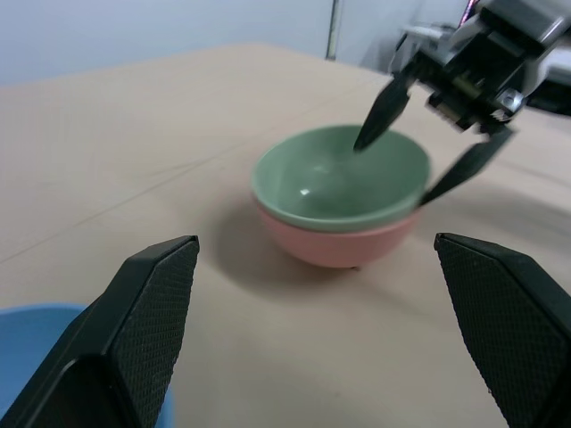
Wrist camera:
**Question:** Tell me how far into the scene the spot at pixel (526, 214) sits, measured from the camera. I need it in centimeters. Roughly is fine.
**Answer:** I'd estimate 35 centimeters.

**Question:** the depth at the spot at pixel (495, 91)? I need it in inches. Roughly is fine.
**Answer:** Approximately 8 inches.

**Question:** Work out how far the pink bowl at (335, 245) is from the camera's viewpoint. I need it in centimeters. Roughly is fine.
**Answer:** Its depth is about 24 centimeters.

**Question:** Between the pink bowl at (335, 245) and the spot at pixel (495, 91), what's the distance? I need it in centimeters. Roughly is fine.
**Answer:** Around 13 centimeters.

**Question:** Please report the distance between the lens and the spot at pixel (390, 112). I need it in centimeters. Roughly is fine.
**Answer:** Maybe 24 centimeters.

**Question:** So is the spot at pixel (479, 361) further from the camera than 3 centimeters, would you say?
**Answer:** yes

